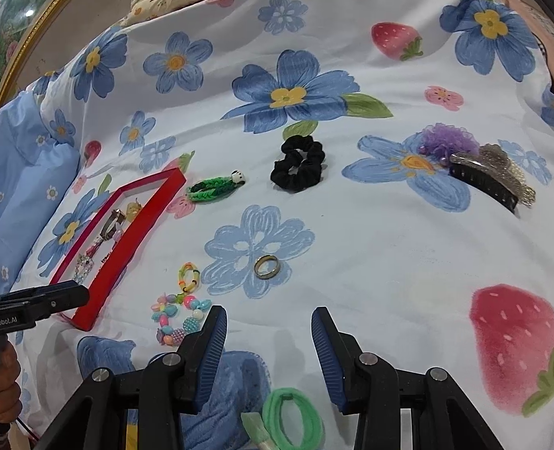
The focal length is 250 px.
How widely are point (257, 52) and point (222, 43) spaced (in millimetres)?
86

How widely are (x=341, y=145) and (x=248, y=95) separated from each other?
29.7 centimetres

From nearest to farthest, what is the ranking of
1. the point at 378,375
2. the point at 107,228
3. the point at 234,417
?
the point at 378,375 → the point at 234,417 → the point at 107,228

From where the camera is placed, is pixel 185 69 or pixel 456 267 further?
pixel 185 69

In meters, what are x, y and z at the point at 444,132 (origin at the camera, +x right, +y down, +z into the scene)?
(0.201, -0.116, 0.234)

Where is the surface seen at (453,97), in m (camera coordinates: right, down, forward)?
(0.329, -0.247, 0.331)

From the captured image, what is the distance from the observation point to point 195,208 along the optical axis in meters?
0.314

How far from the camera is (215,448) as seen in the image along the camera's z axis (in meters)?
0.105

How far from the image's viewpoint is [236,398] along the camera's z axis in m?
0.123

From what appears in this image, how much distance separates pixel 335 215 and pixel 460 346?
0.155m

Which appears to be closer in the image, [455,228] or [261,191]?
[455,228]

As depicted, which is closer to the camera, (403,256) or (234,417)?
(234,417)

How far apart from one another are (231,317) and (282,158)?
0.702 ft

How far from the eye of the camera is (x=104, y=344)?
16.1 cm

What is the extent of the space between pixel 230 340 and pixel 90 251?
1.150ft

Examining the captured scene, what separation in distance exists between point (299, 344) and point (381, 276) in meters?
0.078

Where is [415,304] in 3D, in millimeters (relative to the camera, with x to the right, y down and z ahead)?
(96, 52, 145)

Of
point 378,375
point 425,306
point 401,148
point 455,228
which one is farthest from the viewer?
point 401,148

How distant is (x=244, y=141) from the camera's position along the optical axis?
393 mm

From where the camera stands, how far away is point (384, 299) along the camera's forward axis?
157mm

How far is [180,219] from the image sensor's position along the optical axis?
309mm

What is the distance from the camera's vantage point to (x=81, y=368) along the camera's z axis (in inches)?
5.93

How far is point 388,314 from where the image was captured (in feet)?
0.485
